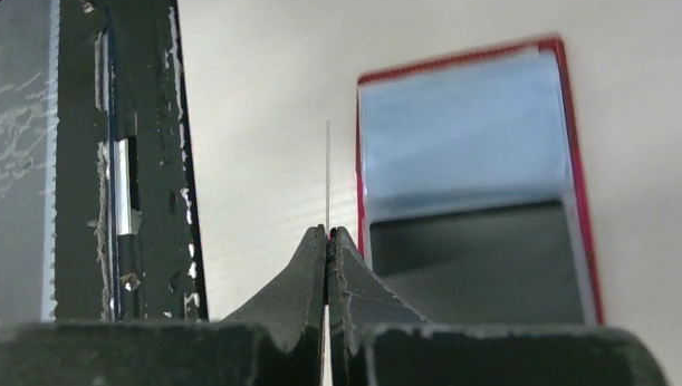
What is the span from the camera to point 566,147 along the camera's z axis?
0.21 metres

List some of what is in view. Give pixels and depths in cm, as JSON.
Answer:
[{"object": "black rail", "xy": [130, 135], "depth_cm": 32.9}, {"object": "dark card", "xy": [477, 259], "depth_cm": 20.9}, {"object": "wallet", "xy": [466, 146], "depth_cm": 22.3}]

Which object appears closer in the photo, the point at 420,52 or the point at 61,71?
the point at 420,52

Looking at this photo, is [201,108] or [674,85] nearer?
[674,85]

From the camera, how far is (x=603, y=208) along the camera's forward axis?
20.3 centimetres

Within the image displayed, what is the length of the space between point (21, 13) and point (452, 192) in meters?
0.43

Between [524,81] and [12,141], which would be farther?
[12,141]

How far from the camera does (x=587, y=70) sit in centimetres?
21.9

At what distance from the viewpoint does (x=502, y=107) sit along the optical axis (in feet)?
0.72

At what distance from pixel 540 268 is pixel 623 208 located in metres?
0.04

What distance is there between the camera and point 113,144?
1.090 ft

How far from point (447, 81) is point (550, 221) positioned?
8.3 centimetres

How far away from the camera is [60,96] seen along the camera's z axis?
0.37 m

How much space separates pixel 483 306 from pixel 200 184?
0.18 m

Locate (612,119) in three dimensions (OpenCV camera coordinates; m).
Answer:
(0.118, -0.032, 0.210)

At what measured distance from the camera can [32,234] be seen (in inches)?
13.39

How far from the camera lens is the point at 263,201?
27.3 centimetres

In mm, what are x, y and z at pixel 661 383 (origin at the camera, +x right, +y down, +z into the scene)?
(21, 13, 32)
